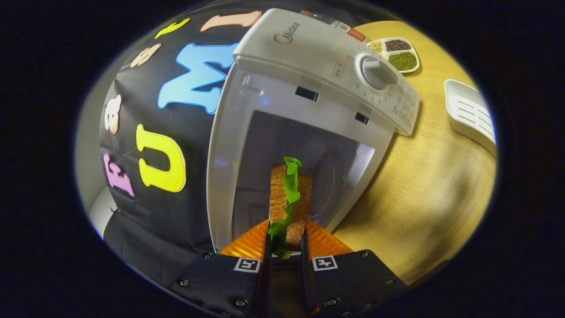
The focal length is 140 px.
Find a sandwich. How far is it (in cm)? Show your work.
Location: (291, 183)
Opposite edges: (269, 206), (308, 209)
Apparent size = sqrt((308 - 269)^2 + (209 - 206)^2) = 39 px
Actual size ≈ 3.3 cm
Depth = focal length * actual size / apparent size = 140 * 3.3 / 39 = 11.8 cm
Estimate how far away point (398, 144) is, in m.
0.168
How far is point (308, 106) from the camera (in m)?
0.118
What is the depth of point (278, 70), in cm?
8.2
